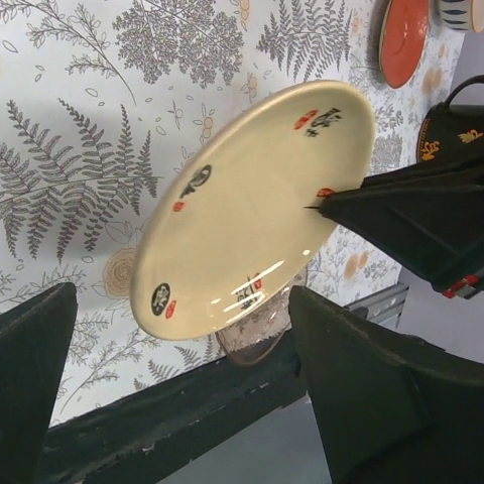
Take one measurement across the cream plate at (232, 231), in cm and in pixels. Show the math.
Real span ≈ 14.2 cm
Opposite edges: (144, 330), (356, 89)
Span in pixels = √((356 − 144)² + (330 − 89)²) = 321 px
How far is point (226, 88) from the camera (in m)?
0.317
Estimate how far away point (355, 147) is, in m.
0.206
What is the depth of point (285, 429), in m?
0.587
